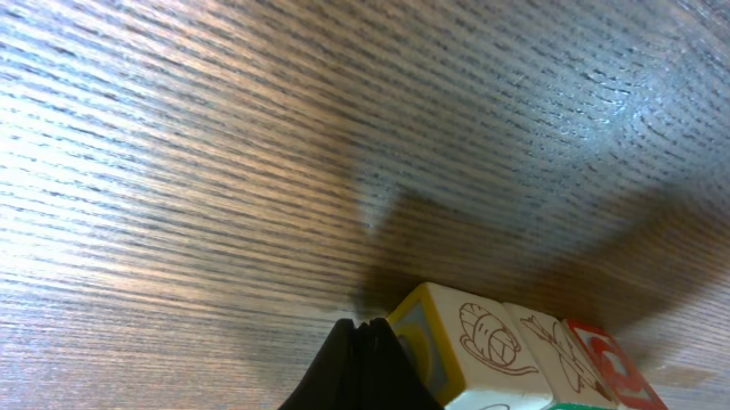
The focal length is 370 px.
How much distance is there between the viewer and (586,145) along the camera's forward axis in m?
0.082

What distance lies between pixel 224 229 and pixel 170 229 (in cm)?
1.1

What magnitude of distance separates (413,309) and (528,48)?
0.218 feet

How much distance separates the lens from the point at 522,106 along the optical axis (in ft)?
0.240

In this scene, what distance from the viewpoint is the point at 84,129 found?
0.061 metres

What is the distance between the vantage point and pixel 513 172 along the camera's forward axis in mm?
83

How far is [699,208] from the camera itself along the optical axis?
0.337 feet

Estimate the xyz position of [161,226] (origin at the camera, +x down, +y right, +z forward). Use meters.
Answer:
(0.004, -0.042, 0.076)

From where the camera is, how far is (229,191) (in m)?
0.074

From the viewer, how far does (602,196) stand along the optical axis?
3.65 inches

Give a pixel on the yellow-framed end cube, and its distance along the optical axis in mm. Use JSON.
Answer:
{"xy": [457, 341], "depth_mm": 87}

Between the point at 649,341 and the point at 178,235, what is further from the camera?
the point at 649,341

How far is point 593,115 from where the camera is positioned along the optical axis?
0.253 ft

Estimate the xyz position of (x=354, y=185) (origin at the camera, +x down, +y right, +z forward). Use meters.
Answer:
(-0.004, -0.003, 0.077)

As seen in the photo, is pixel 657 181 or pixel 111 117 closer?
pixel 111 117

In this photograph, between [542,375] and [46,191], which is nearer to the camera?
[46,191]

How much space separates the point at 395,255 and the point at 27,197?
75mm
